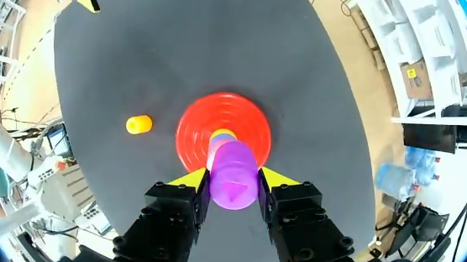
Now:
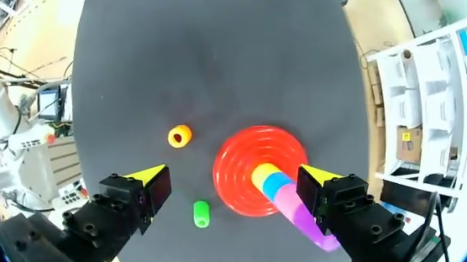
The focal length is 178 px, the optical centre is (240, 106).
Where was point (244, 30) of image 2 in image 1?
[174, 17]
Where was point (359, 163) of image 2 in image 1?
[341, 108]
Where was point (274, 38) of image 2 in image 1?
[203, 12]
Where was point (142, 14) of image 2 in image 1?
[96, 38]
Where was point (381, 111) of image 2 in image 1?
[378, 53]
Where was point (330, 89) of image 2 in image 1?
[276, 39]
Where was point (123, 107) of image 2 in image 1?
[99, 116]
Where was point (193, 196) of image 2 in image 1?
[170, 176]
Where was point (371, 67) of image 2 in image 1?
[355, 13]
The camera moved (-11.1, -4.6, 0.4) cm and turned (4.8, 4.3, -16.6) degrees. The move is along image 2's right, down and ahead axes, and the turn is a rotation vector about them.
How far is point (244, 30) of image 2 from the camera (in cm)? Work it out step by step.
In image 1: (174, 17)
Lens distortion: too large to triangulate
Depth by eye ≈ 31.3 cm
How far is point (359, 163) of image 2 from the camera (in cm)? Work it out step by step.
In image 1: (341, 108)
Lens distortion: too large to triangulate
Depth by eye ≈ 33.7 cm
